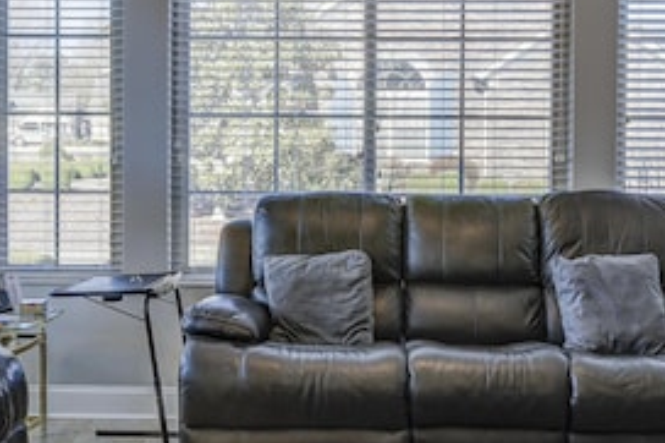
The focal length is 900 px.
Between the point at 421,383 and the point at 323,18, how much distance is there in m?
1.93

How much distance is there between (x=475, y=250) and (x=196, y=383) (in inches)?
53.2

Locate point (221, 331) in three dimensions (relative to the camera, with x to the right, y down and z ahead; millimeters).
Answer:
(-422, 418, 3450)

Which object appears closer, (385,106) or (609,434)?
(609,434)

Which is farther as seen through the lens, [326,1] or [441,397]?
[326,1]

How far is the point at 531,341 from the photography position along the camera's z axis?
3851 millimetres

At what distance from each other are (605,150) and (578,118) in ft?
0.67

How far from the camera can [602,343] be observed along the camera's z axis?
143 inches

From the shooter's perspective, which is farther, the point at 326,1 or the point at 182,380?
the point at 326,1

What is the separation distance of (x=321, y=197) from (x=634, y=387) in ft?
5.12

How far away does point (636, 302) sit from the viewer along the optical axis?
3684mm

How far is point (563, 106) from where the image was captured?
4.38 metres

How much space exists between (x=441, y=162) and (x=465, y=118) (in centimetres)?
25

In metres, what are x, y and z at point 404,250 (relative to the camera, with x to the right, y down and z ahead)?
(0.32, 0.13, 3.99)

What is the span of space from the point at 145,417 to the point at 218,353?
46.7 inches

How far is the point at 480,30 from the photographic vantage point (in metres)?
4.37

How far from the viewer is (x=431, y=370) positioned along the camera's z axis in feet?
11.0

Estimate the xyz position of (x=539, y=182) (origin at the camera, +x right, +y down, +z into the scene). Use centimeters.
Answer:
(102, -19, 441)

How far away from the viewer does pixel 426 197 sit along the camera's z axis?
4085mm

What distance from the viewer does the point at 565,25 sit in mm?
4341

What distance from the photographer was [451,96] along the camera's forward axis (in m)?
4.41
